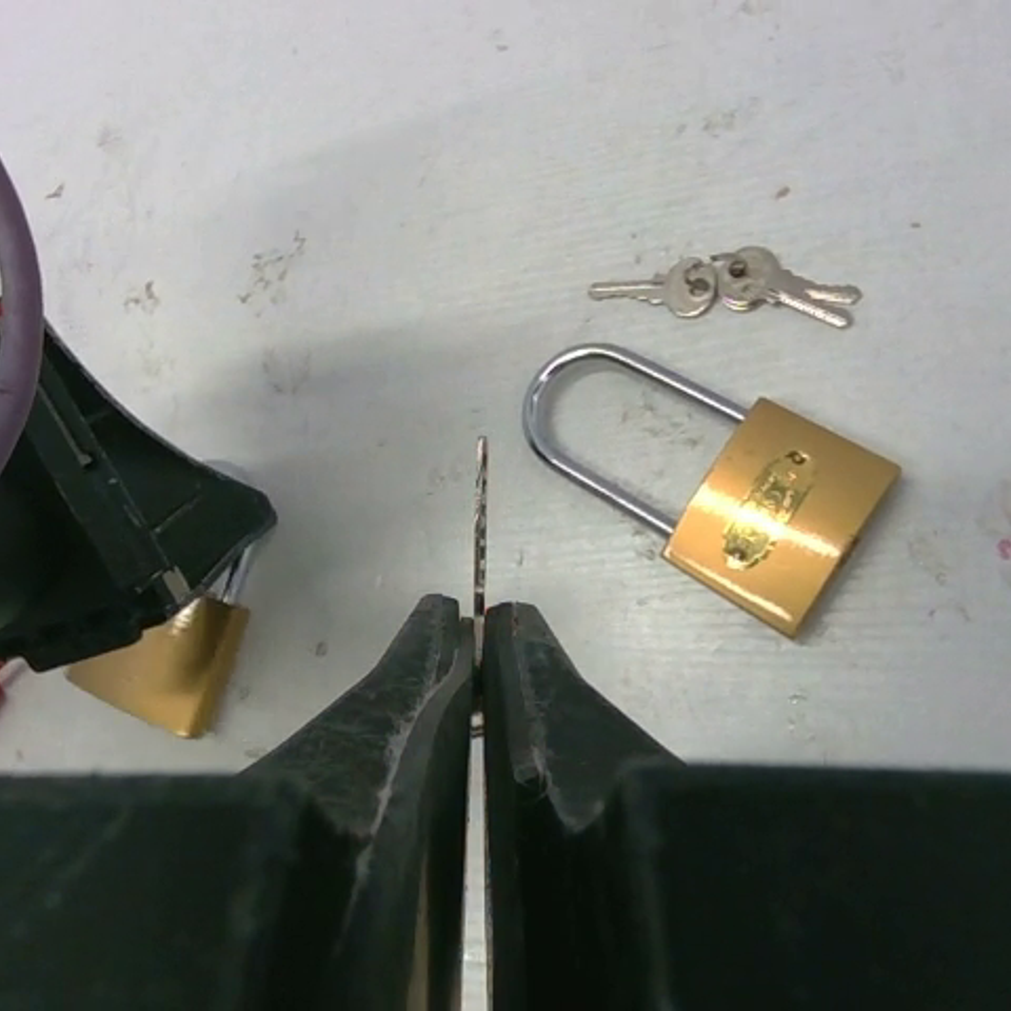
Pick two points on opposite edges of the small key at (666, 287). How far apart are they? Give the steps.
Physical size ≈ 4.3 cm
Edge pixels: (590, 287), (717, 287)
Apparent size = 717 − 590 = 127 px
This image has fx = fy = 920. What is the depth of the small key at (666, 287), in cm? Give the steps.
Depth = focal length × physical size ÷ apparent size = 920 × 4.3 ÷ 127 = 31.1 cm
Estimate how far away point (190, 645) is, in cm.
33.8
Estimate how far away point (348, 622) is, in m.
0.327
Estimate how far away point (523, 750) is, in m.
0.086
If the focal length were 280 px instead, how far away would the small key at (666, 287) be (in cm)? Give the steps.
Depth = focal length × physical size ÷ apparent size = 280 × 4.3 ÷ 127 = 9.5 cm
